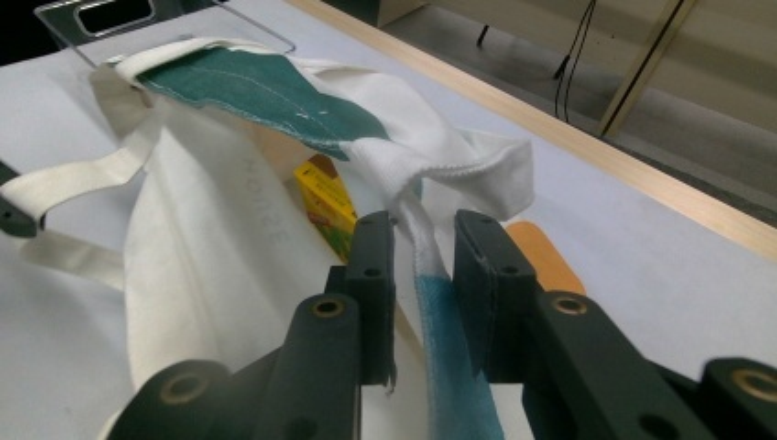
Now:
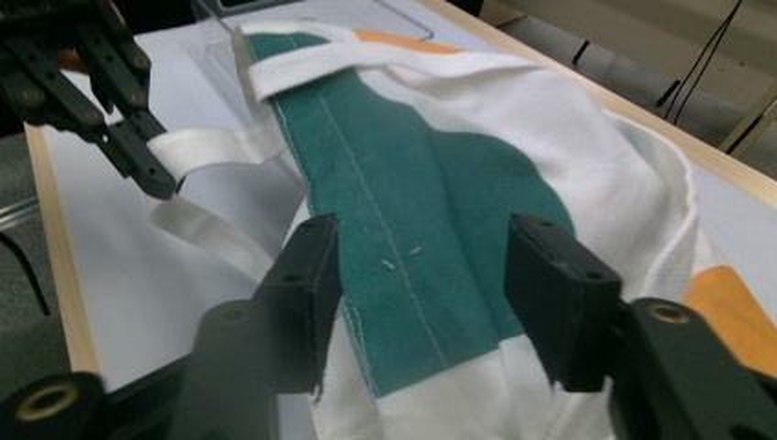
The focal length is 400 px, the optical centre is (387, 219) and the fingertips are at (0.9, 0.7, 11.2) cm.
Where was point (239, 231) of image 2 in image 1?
[123, 257]
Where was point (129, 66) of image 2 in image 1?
out of view
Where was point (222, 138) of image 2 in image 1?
[79, 170]
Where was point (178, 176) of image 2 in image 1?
[37, 216]
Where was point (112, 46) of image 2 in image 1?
out of view
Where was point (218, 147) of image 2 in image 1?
[75, 180]
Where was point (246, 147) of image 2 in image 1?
[108, 171]
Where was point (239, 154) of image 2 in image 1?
[100, 180]
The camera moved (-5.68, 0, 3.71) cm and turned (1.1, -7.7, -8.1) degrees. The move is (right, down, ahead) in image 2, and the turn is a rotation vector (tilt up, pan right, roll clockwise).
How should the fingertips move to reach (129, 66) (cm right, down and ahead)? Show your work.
In image 1: out of view, so can't triangulate
Estimated depth ≈ 20.8 cm
Right of the camera ≈ -13.6 cm
Down from the camera ≈ -8.0 cm
Offset = (right, down, depth) - fingertips = (-13.6, -8.0, 20.8) - (0.9, 0.7, 11.2) = (-14.5, -8.7, 9.6) cm
Is that point where the fingertips would close? no
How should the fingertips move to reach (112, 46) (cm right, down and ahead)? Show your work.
In image 1: out of view, so can't triangulate
Estimated depth ≈ 20.5 cm
Right of the camera ≈ -14.3 cm
Down from the camera ≈ -9.0 cm
Offset = (right, down, depth) - fingertips = (-14.3, -9.0, 20.5) - (0.9, 0.7, 11.2) = (-15.2, -9.7, 9.3) cm
Is that point where the fingertips would close? no
